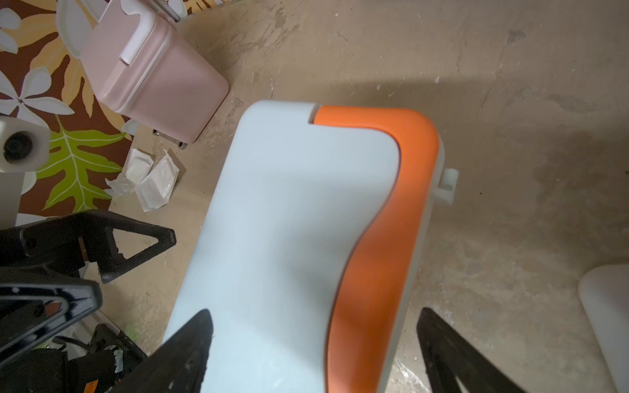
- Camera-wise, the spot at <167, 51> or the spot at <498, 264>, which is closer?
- The spot at <498, 264>.
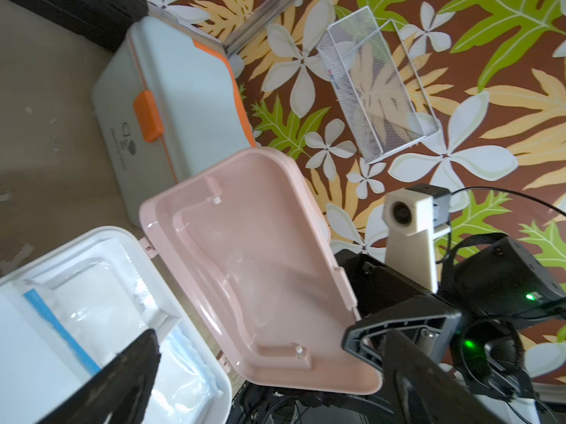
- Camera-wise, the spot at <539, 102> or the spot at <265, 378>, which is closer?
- The spot at <265, 378>.
